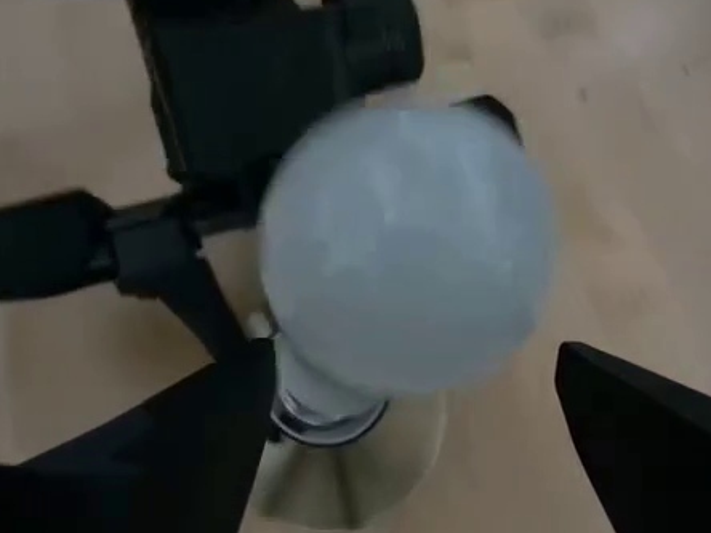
What's the camera depth reading for the point at (309, 196)? Reply in plain English.

The z-distance from the camera to the point at (309, 196) is 97 millimeters.

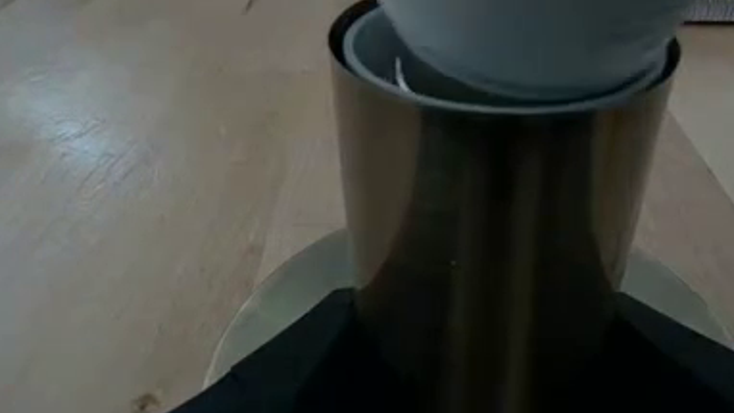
What's the camera depth reading for the point at (300, 340)? Reply in plain English.

The z-distance from the camera to the point at (300, 340) is 85 millimeters.

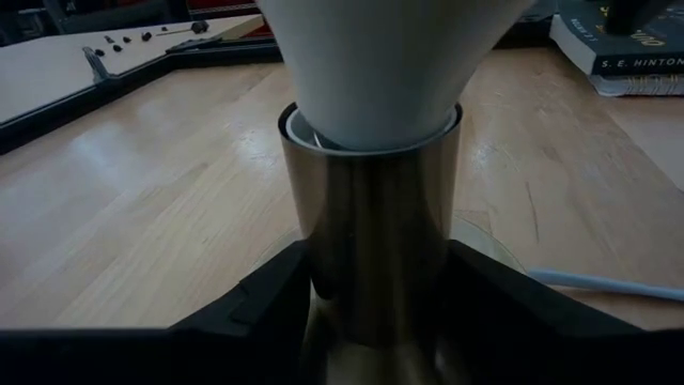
What's the camera depth reading for the socket at (372, 214)? Reply in plain English.

The z-distance from the camera to the socket at (372, 214) is 72 millimeters.

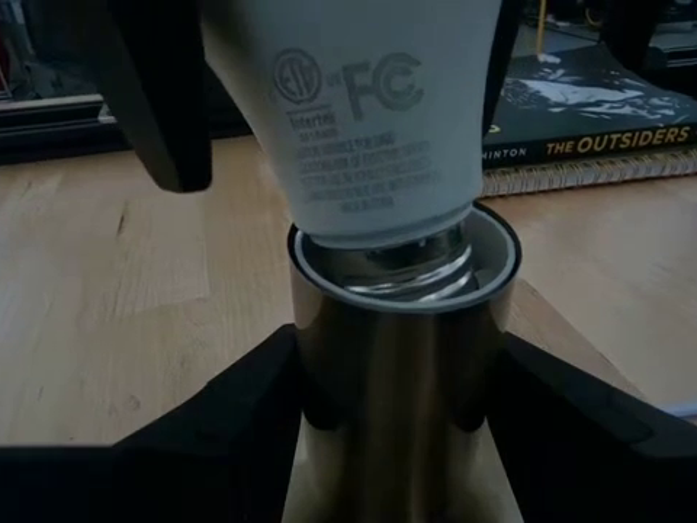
What's the camera depth reading for the round brass socket at (397, 369)? Reply in plain English.

The z-distance from the camera to the round brass socket at (397, 369) is 74 millimeters.

